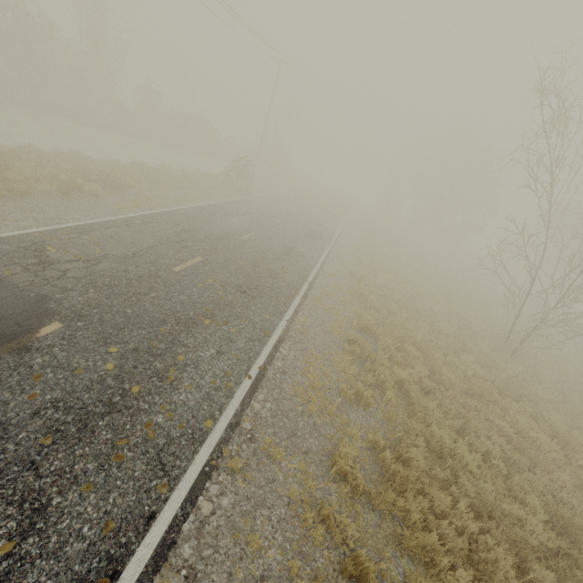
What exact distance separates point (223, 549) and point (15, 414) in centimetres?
335

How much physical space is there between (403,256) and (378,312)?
13.7 meters

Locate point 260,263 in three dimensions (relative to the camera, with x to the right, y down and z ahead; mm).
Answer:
(-1258, -1112, 11672)

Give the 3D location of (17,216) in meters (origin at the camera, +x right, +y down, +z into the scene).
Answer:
(-8.11, -2.23, 8.63)

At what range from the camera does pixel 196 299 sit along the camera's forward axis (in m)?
7.94

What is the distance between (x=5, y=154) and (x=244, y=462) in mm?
14694

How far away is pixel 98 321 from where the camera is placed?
5.96 metres

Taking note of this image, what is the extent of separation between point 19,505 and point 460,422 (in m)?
8.94

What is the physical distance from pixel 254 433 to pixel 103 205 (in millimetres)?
10919

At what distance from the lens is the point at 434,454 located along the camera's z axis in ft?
22.9

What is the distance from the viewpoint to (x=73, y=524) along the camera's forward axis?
11.0 ft

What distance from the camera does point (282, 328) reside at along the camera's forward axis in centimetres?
854

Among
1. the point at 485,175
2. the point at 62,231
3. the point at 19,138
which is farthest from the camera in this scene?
the point at 485,175

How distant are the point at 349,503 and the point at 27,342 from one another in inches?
241

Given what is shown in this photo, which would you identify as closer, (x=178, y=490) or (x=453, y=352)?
(x=178, y=490)

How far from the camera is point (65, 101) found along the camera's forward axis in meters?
26.3

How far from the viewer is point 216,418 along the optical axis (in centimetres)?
521

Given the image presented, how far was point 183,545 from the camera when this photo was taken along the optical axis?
12.1ft

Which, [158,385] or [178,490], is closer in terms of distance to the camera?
[178,490]

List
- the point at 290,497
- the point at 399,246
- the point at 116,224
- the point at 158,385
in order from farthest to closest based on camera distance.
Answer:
the point at 399,246 → the point at 116,224 → the point at 158,385 → the point at 290,497

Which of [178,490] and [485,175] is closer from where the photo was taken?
[178,490]

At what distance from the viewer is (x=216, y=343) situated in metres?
6.80

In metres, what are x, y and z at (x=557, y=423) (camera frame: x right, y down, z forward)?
(8.55, 4.24, 9.39)
